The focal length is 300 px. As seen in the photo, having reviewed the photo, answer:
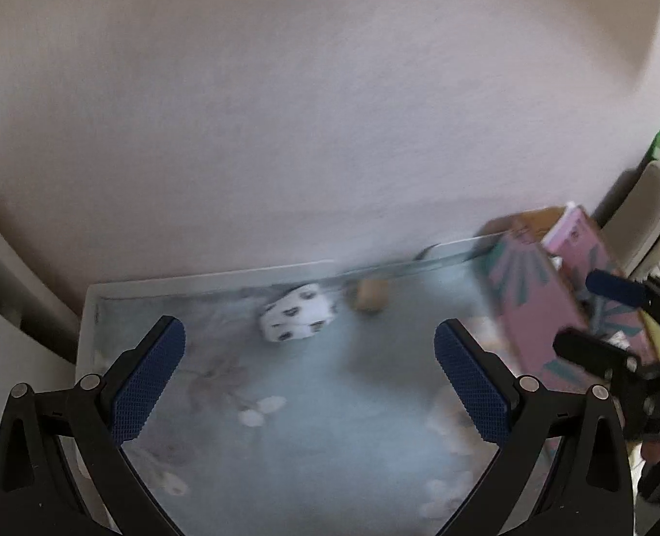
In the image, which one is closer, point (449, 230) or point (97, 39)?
point (97, 39)

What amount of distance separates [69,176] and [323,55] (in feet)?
0.61

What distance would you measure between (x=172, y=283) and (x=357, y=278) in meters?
0.19

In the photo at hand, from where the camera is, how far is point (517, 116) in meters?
0.20

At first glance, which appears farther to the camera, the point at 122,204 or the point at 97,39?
the point at 122,204

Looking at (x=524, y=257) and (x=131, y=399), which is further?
(x=524, y=257)

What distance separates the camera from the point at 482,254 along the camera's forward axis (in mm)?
366

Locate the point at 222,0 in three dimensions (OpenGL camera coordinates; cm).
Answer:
(-5.0, 13.1, -9.4)

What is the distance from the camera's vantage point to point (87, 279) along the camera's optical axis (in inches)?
8.75

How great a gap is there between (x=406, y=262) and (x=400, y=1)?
26.8 cm

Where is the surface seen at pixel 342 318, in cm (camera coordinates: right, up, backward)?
(1.3, -5.2, -30.6)

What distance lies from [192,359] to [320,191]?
198 millimetres

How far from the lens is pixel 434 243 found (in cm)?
31.9

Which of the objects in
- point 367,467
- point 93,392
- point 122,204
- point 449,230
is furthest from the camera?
point 449,230

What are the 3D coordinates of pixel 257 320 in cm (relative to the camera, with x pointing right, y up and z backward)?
(-7.3, -5.4, -29.3)

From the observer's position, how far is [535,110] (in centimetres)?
19.3

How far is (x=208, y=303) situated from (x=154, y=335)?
21.6 centimetres

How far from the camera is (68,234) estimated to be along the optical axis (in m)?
0.17

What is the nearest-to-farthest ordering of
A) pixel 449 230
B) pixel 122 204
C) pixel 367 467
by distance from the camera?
pixel 122 204 < pixel 367 467 < pixel 449 230

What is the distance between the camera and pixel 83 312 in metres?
0.24

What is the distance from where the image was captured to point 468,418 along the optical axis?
256 mm

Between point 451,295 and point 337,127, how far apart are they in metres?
0.25

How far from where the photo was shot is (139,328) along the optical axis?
26.2cm
